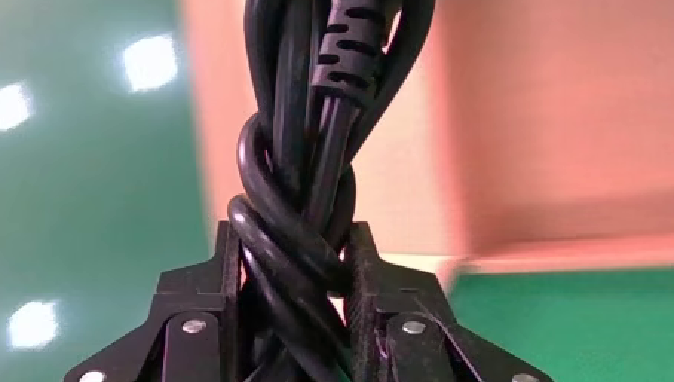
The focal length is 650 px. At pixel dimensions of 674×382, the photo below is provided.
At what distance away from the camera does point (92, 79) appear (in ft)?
1.91

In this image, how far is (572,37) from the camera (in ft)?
1.20

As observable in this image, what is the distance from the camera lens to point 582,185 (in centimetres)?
37.0

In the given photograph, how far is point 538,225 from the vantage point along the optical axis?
383 millimetres

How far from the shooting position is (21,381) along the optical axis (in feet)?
2.40

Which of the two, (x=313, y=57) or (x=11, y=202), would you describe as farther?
(x=11, y=202)

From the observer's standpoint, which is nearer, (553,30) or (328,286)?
(328,286)

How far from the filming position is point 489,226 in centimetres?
39.7

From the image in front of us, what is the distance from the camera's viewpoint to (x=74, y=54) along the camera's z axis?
0.59m

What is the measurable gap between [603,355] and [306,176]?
0.943 feet

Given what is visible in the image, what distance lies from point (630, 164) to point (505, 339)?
12.4 centimetres

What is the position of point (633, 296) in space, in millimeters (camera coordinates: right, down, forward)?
(157, 57, 363)

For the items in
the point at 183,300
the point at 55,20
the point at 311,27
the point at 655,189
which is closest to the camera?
the point at 183,300

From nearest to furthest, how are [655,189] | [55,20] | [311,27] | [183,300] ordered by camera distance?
1. [183,300]
2. [311,27]
3. [655,189]
4. [55,20]

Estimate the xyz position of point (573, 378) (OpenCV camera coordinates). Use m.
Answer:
(0.135, 0.109, 0.383)

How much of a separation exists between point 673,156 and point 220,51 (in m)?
0.31

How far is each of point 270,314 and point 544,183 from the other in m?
0.27

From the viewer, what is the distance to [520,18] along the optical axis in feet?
1.24

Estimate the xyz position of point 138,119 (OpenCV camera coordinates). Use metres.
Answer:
(-0.175, -0.063, 0.557)

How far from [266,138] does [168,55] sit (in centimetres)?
40.5

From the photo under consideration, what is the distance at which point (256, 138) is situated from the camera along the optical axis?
15.2cm

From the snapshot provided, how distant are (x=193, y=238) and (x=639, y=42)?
1.143ft
